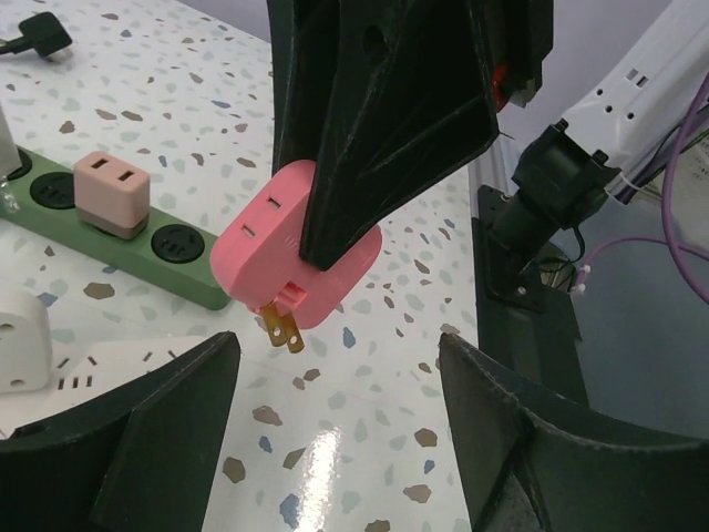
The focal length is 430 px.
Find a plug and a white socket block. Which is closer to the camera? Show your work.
Plug: at (112, 188), depth ≈ 26.7 cm
White socket block: at (26, 343), depth ≈ 19.5 cm
Compare the depths: 19.5 < 26.7
Closer: white socket block
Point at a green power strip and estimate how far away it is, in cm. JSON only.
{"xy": [191, 282], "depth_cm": 30.5}
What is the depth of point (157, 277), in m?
0.311
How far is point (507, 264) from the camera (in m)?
0.484
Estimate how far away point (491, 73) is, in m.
0.128
